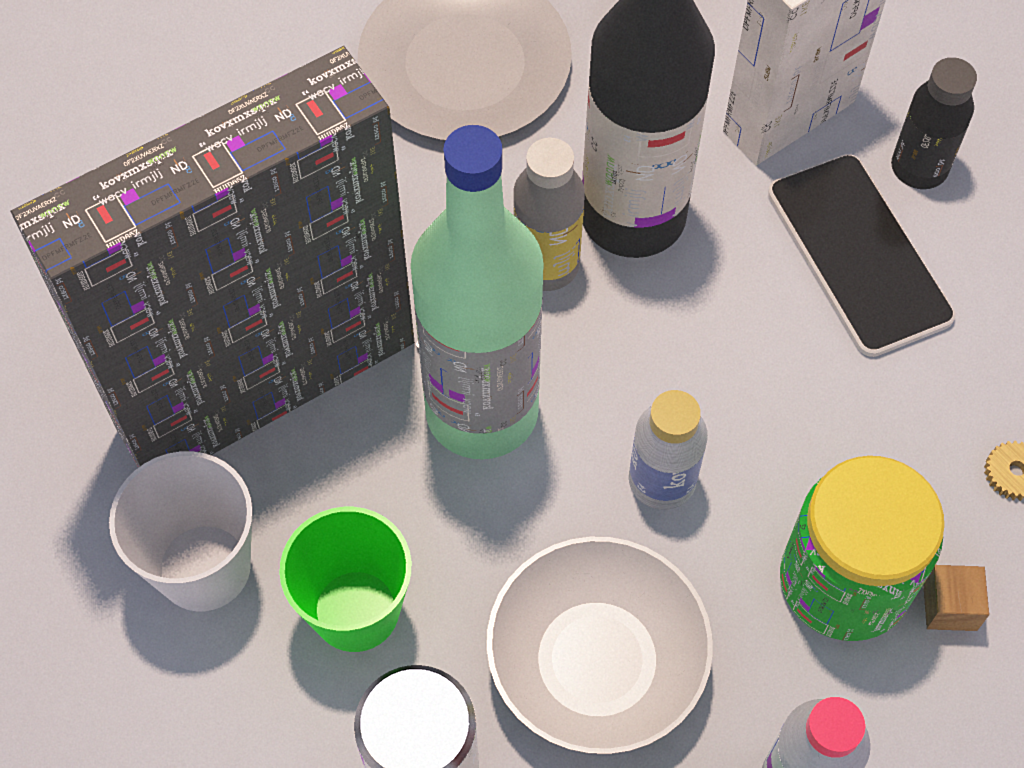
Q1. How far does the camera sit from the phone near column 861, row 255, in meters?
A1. 1.177m

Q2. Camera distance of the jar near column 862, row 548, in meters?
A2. 0.971m

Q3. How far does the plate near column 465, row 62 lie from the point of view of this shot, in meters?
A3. 1.257m

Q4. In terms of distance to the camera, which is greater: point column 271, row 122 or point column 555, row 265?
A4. point column 555, row 265

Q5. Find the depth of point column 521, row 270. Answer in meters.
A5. 0.943m

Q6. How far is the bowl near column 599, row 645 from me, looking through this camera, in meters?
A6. 1.054m

